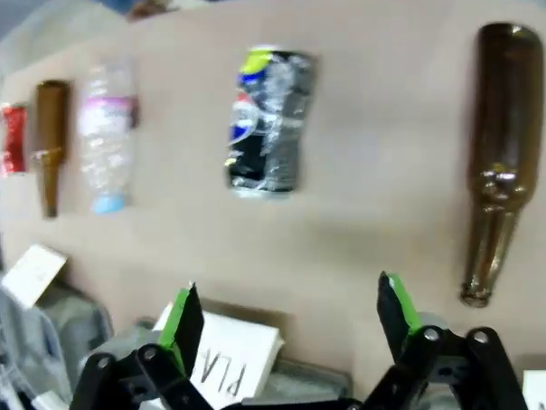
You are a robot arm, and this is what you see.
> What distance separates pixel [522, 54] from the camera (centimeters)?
Around 15.2 centimeters.
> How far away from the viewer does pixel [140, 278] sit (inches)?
Around 14.8 inches.
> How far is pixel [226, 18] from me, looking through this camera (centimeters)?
Around 28.5 centimeters.
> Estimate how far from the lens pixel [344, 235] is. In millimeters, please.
Around 268 millimeters.
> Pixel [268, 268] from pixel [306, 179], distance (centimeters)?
Around 8.9 centimeters.
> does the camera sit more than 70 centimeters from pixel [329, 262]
No.
